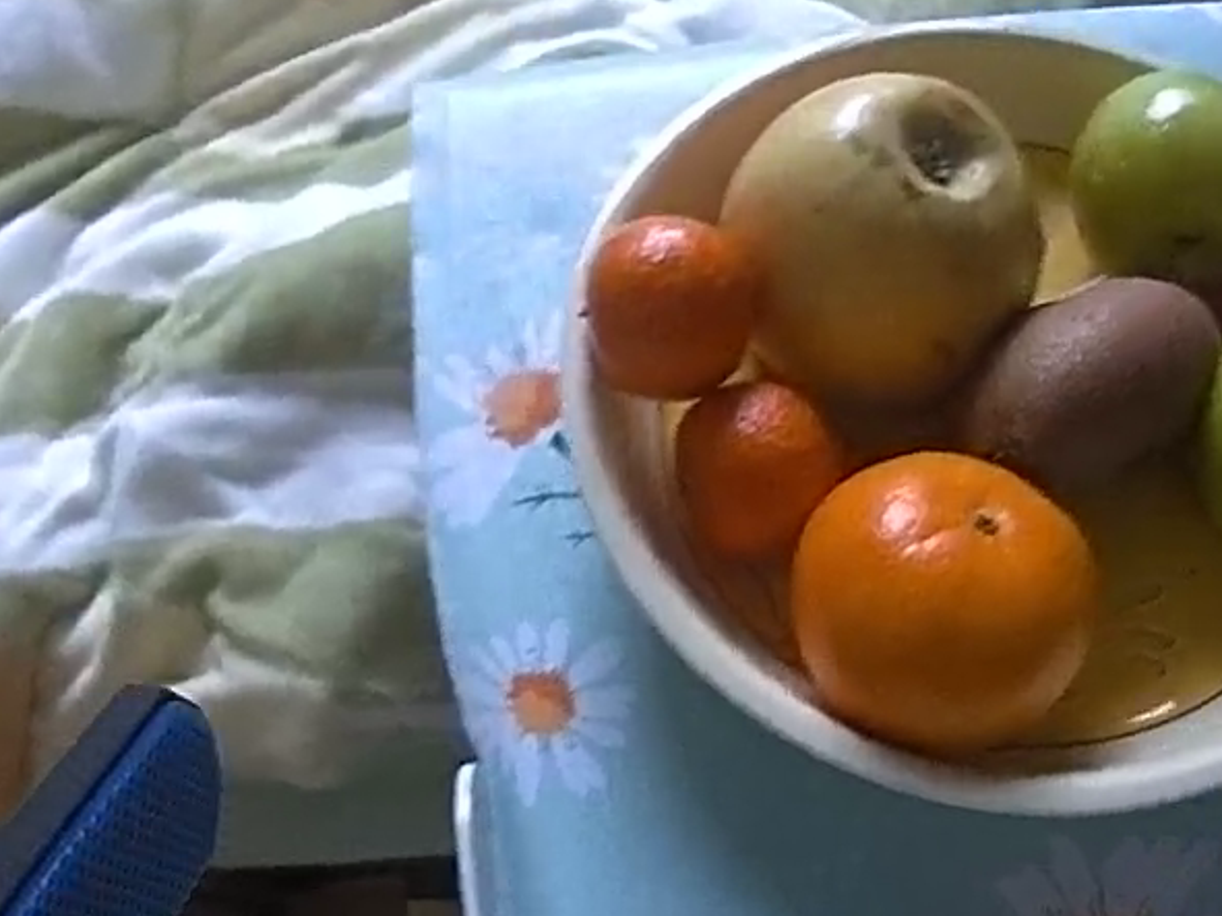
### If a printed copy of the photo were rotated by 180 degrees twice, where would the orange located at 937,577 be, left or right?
right

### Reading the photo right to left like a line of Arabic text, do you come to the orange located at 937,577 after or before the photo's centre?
before

